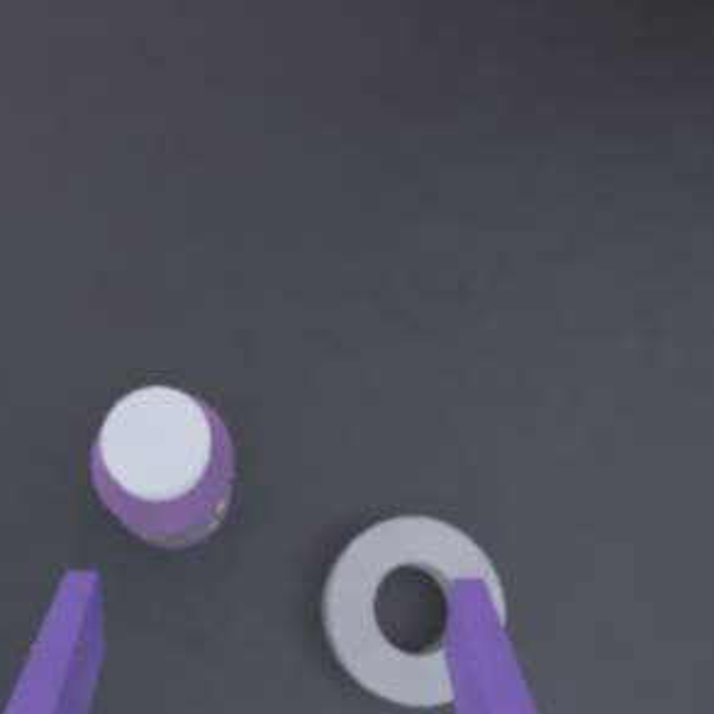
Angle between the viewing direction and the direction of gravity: 19°
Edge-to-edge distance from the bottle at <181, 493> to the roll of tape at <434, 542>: 4.5 cm
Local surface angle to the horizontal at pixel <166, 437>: 0°
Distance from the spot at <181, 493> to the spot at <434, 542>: 11.2 cm
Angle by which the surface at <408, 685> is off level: 0°
